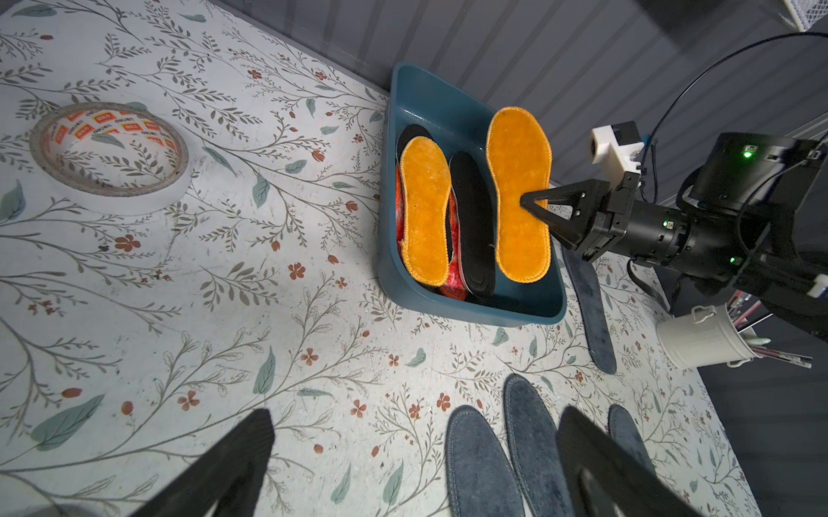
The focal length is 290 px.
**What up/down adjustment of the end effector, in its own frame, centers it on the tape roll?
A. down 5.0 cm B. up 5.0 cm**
B

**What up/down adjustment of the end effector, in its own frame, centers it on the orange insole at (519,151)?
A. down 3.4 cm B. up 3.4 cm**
B

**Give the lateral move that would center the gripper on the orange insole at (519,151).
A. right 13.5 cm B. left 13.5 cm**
A

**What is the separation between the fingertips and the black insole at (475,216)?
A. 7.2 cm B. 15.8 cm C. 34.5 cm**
C

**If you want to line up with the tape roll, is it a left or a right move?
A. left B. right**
A

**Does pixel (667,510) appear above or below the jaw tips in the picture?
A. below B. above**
A

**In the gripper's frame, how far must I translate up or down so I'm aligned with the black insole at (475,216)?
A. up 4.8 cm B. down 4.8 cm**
B

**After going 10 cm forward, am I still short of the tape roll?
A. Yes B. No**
A

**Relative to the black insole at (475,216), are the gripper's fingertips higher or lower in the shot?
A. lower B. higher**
A

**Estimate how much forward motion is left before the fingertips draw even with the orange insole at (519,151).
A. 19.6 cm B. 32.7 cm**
B

